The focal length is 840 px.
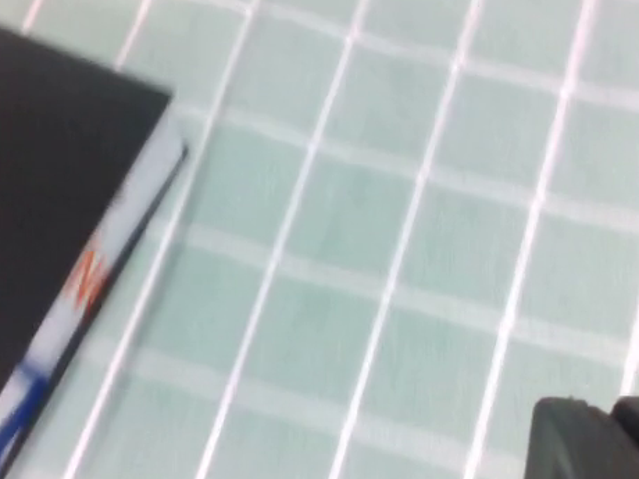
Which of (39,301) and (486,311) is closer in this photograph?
(39,301)

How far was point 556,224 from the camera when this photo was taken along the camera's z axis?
0.287 m

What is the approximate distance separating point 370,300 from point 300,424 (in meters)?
0.047

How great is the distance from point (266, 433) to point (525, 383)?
0.083m

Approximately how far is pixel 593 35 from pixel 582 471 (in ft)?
0.835

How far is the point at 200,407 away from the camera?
0.263 m

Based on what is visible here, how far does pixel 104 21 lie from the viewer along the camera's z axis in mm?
311

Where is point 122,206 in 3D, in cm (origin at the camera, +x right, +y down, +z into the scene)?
(-6.1, -1.0, 26.2)

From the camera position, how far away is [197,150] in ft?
0.963

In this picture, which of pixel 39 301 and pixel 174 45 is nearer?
pixel 39 301

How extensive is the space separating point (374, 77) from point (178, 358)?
0.122m

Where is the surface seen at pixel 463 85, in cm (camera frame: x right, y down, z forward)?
(5.0, -5.4, 30.5)

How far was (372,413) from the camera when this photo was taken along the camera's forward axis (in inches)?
10.39

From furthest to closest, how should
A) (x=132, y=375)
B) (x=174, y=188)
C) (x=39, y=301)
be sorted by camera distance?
(x=174, y=188) > (x=132, y=375) > (x=39, y=301)

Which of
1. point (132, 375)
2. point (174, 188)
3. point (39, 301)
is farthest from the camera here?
point (174, 188)

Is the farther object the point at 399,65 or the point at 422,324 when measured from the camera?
the point at 399,65

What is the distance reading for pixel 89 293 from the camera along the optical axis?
262 mm

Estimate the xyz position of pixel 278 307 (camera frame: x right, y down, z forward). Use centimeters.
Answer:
(-1.3, 2.2, 27.5)

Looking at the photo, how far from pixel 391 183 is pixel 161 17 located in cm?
10.5

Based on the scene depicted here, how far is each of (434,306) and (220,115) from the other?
3.93 inches

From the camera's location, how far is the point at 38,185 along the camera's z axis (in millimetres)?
252

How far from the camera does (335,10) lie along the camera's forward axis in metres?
0.315

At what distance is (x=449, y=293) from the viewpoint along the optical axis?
278mm
